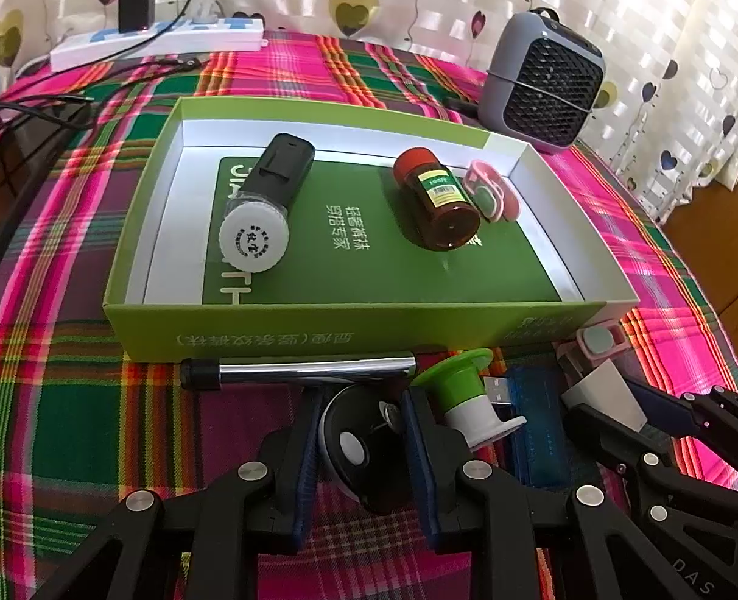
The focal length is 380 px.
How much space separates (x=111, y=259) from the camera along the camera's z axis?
0.138 meters

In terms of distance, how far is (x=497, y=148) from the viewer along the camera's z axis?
24.3 cm

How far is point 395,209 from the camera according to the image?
0.202 meters

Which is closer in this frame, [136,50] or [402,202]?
[402,202]

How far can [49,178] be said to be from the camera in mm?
155

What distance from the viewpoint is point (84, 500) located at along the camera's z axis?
3.25 inches

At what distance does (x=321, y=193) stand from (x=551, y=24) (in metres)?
0.261

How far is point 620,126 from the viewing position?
1.894ft

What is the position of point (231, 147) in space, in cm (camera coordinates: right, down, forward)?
(-8.1, -9.0, 19.8)

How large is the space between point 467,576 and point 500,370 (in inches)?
3.52

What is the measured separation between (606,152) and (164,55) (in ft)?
2.612

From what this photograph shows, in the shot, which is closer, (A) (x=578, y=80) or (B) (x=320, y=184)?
(B) (x=320, y=184)

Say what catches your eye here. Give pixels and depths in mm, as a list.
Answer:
- pink clip (491, 190): 216 mm
- green box (360, 336): 128 mm
- silver pen (299, 370): 113 mm
- white cap (263, 205): 133 mm
- white power strip (159, 44): 281 mm
- red lid (416, 160): 194 mm

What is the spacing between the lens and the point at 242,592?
4.4 centimetres

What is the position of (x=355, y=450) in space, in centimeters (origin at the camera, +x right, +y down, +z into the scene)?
(-0.4, 4.2, 9.8)

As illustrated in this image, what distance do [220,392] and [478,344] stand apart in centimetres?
10.5

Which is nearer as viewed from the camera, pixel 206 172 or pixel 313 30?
pixel 206 172

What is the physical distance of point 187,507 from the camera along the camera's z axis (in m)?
0.066
